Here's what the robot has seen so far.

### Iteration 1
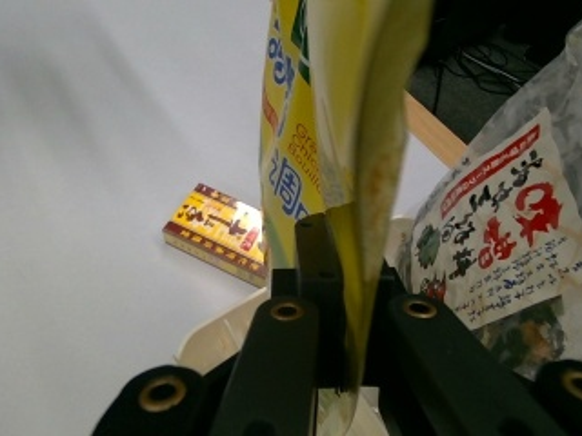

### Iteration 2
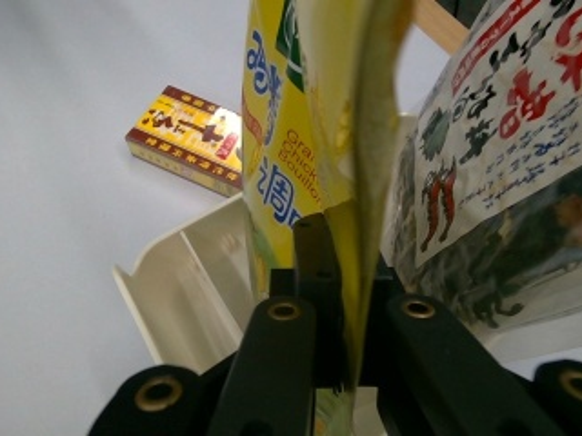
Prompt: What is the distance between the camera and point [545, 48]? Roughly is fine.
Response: 14 cm

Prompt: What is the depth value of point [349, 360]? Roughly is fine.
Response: 8 cm

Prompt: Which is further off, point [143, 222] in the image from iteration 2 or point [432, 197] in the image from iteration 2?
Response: point [143, 222] in the image from iteration 2

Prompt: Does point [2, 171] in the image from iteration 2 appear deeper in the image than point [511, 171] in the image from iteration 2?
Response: yes

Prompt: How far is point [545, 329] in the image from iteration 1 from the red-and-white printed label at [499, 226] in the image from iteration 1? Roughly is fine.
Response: 6 cm

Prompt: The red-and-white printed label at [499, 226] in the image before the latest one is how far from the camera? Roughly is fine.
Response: 20 cm

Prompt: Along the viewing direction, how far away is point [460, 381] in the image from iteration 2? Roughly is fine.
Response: 5 cm

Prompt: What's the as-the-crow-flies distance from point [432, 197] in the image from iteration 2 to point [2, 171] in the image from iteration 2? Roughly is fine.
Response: 30 cm

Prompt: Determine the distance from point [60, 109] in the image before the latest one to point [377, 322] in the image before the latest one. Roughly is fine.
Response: 45 cm

